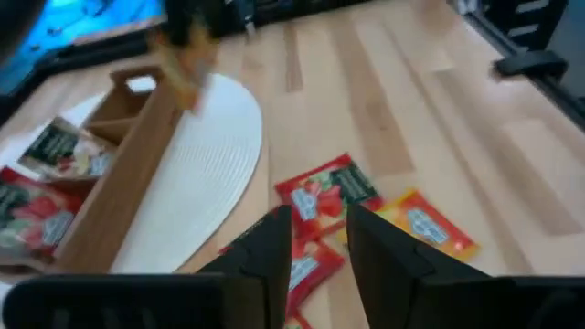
- farther of point (494, 151) and point (420, 267): point (494, 151)
- nearer the camera, point (219, 38) or point (322, 281): point (322, 281)
- point (446, 100) camera depth (millimetres): 314
- nearer to lens (point (466, 50) / point (507, 225)): point (507, 225)
- measured distance point (420, 267) to point (219, 38) (millimetres): 557
- point (446, 100) ↔ point (322, 281) distance (millimetres): 230
